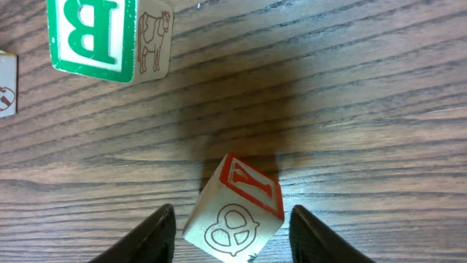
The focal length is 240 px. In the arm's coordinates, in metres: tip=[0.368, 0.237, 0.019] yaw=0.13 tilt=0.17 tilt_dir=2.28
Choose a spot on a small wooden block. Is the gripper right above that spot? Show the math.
Small wooden block: pixel (10, 58)
Where the gripper would land: (230, 217)
Error right in the picture ≈ -0.106 m
Error up in the picture ≈ 0.061 m
Picture right, in the arm's axes = (cos(yaw), sin(yaw)) = (cos(0.13), sin(0.13)) = (0.992, 0.130)
Picture up, in the arm's axes = (-sin(yaw), cos(yaw)) = (-0.130, 0.992)
Move = error right × picture right + error up × picture up = -0.106 × (0.992, 0.130) + 0.061 × (-0.130, 0.992) = (-0.113, 0.047) m
Target = tip + move = (0.368, 0.237) + (-0.113, 0.047) = (0.255, 0.284) m
Distance to move = √((-0.113)² + 0.047²) = 0.122 m
Lined up (within 0.02 m)? 0.122 ≥ 0.02, so no
